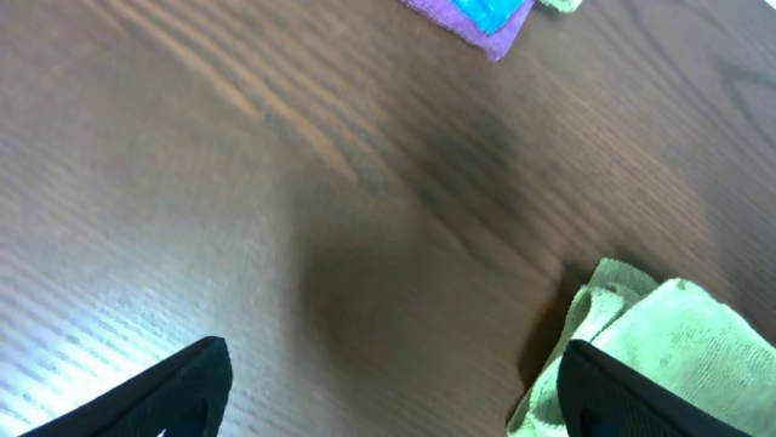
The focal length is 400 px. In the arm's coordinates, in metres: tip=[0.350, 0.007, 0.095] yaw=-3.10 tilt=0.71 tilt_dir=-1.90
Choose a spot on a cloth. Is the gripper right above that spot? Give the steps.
Cloth: pixel (674, 334)
Spot straight below the gripper: (325, 327)
Error right in the picture: about 0.172 m
Error up in the picture: about -0.003 m
Picture right, in the arm's axes = (cos(yaw), sin(yaw)) = (cos(-3.10), sin(-3.10)) = (-0.999, -0.042)
Picture up, in the arm's axes = (-sin(yaw), cos(yaw)) = (0.042, -0.999)
Move = error right * picture right + error up * picture up = 0.172 * (-0.999, -0.042) + (-0.003) * (0.042, -0.999) = (-0.172, -0.004) m
Target = tip + move = (0.350, 0.007) + (-0.172, -0.004) = (0.178, 0.003) m
Length of the move = sqrt((-0.172)^2 + (-0.004)^2) = 0.172 m
Lined up (within 0.02 m)? 0.172 >= 0.02, so no
